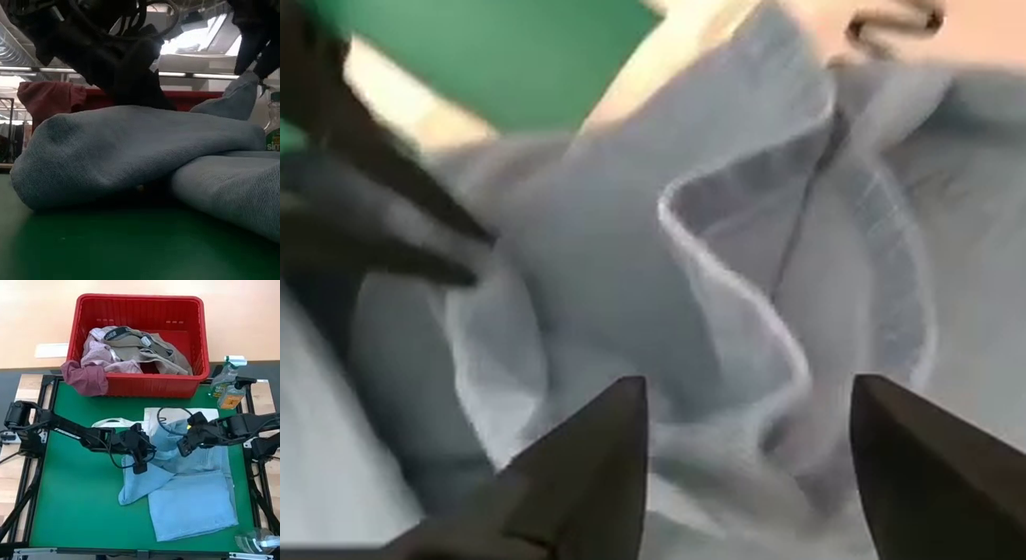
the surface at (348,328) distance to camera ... 26.1cm
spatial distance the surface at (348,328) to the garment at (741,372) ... 14.9cm
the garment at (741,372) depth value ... 21.8cm
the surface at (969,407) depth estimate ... 23.0cm
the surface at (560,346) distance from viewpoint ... 24.8cm
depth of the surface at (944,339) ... 23.4cm
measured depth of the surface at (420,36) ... 36.5cm
